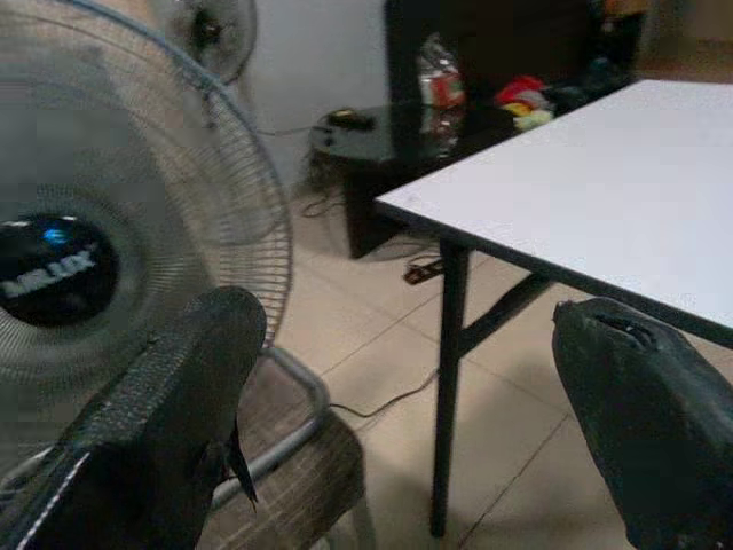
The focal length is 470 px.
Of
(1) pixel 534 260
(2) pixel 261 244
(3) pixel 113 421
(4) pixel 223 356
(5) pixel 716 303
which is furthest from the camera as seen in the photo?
(2) pixel 261 244

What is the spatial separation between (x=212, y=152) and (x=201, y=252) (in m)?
0.098

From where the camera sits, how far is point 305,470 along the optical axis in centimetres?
57.6

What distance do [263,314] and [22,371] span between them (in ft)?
1.249

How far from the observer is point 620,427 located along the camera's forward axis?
0.073m

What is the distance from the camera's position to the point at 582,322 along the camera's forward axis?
87mm

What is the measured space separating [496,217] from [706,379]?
0.422m

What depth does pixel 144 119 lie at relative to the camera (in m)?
0.404

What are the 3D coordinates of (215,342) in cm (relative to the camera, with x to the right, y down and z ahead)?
(-2.5, 1.1, 7.6)

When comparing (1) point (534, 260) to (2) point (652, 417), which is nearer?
(2) point (652, 417)

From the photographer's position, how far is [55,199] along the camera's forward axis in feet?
1.196

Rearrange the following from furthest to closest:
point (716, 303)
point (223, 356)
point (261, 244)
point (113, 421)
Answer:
point (261, 244) > point (716, 303) > point (223, 356) > point (113, 421)

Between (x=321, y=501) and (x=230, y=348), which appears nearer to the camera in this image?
(x=230, y=348)

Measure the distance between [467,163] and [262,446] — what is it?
44.6 centimetres

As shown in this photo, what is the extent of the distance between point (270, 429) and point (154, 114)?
15.98 inches

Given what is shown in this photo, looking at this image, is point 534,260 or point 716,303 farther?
point 534,260

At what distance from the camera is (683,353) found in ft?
0.224

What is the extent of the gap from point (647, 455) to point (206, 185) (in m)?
0.450

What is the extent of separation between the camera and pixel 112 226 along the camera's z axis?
39.1 cm

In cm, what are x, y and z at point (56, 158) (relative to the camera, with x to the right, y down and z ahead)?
(-24.8, -9.1, 36.5)

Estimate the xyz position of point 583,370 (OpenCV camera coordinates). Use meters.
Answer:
(0.039, 0.018, 0.084)

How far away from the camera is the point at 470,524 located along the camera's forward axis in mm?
839

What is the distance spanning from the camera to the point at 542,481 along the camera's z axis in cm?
88.9
